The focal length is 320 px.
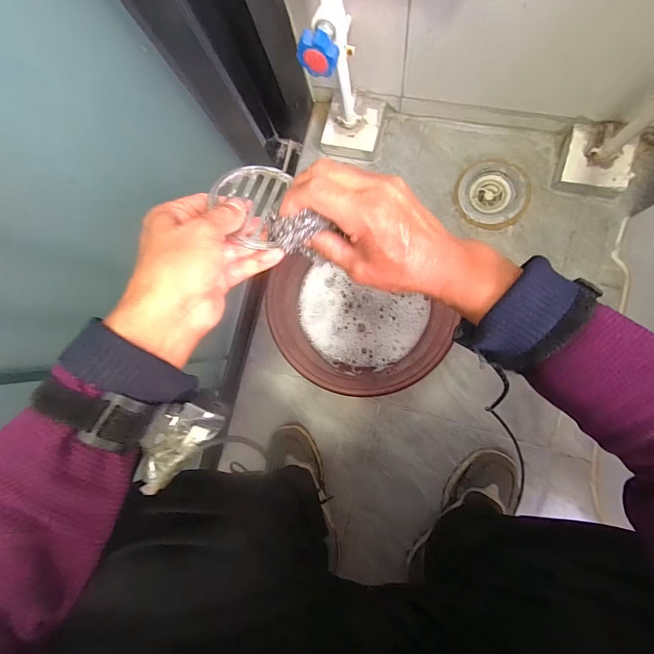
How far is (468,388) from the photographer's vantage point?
1.968 feet

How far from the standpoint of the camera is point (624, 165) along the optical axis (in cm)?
54.8

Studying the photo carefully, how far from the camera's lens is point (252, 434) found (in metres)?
0.658

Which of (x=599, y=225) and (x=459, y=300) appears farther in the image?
(x=599, y=225)

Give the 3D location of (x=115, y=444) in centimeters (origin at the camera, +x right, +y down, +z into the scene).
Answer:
(-13.6, 7.5, 20.7)

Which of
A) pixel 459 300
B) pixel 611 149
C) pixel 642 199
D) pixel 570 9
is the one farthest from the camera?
pixel 642 199

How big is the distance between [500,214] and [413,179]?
181 mm

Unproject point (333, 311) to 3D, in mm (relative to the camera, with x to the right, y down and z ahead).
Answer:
(13, -30, 630)

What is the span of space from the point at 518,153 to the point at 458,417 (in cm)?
51.4

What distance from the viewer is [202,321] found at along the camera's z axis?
0.243 m

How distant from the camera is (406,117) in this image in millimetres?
647

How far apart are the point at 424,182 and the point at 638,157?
1.240ft

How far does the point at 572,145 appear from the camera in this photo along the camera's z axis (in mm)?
566

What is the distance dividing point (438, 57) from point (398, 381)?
51.6 centimetres

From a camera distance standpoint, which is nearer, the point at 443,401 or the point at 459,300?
the point at 459,300

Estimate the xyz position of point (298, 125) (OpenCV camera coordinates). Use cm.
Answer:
(-5.8, -40.8, 65.4)

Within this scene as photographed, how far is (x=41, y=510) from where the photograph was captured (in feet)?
0.609

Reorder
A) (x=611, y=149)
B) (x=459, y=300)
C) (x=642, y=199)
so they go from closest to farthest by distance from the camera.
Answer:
(x=459, y=300)
(x=611, y=149)
(x=642, y=199)

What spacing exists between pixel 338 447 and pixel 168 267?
1.686ft

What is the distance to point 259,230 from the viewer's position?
0.947ft

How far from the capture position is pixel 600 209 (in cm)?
58.6

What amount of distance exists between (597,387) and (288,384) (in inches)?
19.90

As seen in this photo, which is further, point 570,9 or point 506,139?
point 506,139
